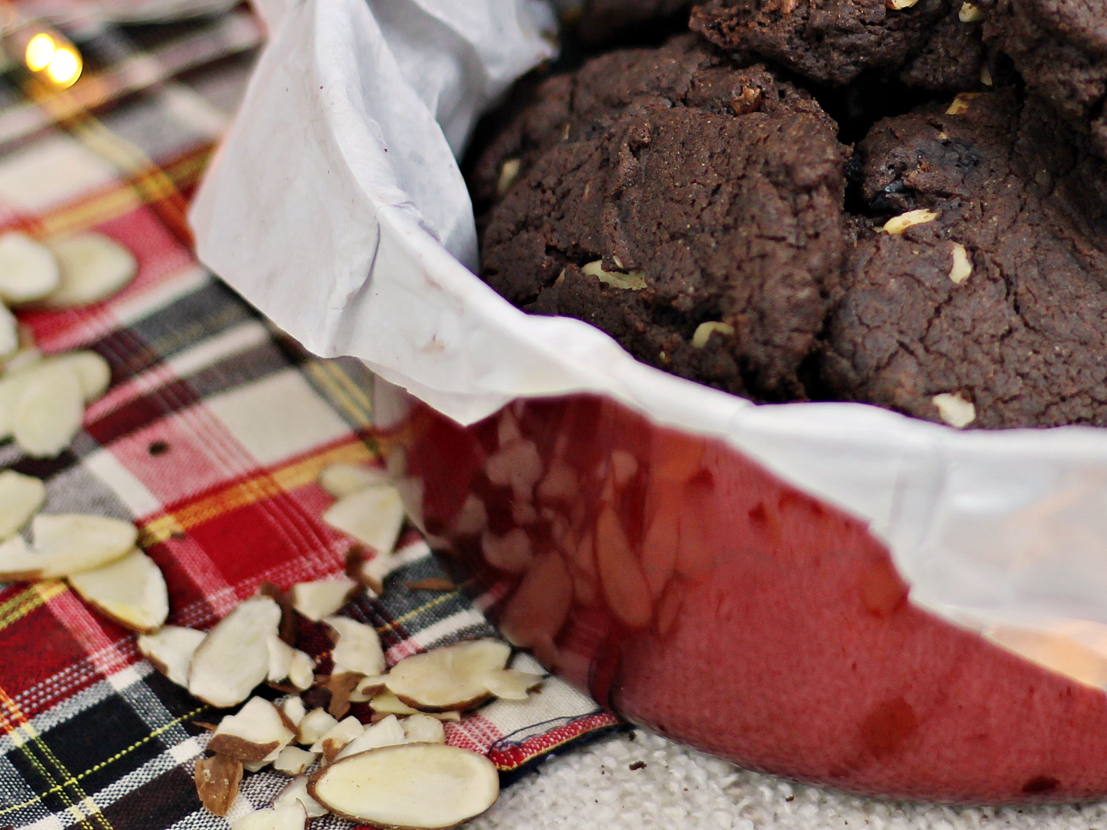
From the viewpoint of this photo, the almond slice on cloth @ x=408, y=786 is thirty-six centimetres away.
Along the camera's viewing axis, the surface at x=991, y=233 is thirty-five centimetres out.
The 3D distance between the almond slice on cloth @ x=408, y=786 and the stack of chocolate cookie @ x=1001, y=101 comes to twelve centimetres.
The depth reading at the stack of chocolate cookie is thirty-seven centimetres.
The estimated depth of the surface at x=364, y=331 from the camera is thirty-five centimetres.
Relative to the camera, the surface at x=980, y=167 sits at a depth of thirty-six centimetres.
